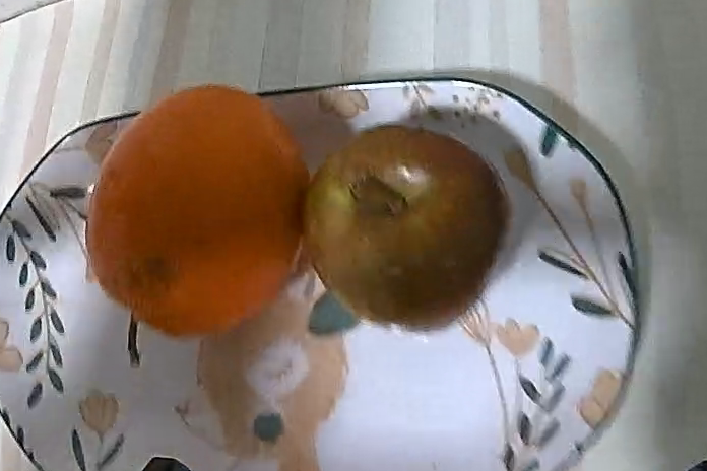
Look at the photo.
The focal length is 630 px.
Of the two, the floral oval plate located at (307, 414) and the brownish apple located at (402, 208), the one nearest the camera is the brownish apple.
Measured across, the brownish apple located at (402, 208) comes to 5.9 centimetres.
